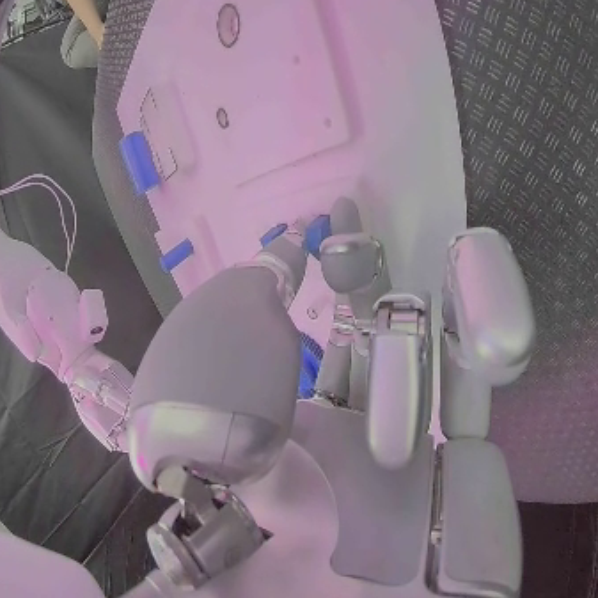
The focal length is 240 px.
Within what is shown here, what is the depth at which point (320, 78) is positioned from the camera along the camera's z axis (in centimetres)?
9.4

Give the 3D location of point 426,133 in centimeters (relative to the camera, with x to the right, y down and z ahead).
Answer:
(5.6, -5.7, 8.6)

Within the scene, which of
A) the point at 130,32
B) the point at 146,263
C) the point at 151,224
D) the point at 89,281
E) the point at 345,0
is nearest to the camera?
the point at 345,0

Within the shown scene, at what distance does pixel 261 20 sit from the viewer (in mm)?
91

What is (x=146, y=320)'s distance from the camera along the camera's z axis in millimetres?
1087

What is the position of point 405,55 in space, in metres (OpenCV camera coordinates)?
(0.045, -0.081, 0.073)

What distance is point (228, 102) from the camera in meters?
0.132

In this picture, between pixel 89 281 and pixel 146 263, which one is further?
pixel 89 281

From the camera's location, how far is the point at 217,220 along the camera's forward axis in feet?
0.711

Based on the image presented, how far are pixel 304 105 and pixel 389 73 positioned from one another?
0.044 meters

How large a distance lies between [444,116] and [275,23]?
0.090m

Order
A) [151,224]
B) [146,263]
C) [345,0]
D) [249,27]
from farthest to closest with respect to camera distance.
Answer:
1. [146,263]
2. [151,224]
3. [249,27]
4. [345,0]

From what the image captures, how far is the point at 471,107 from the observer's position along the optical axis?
7.4 centimetres

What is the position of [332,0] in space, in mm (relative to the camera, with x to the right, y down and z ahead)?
(15, -108, 74)

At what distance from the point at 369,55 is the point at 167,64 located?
0.594ft

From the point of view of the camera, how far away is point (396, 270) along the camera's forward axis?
13.1cm

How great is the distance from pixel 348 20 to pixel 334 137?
0.047 m

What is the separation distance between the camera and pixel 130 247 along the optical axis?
0.557 m

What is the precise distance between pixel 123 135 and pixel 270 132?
32.8 centimetres

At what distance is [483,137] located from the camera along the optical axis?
7.7 centimetres

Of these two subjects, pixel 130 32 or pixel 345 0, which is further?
pixel 130 32

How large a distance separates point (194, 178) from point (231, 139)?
8.1 centimetres

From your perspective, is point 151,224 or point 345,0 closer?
point 345,0
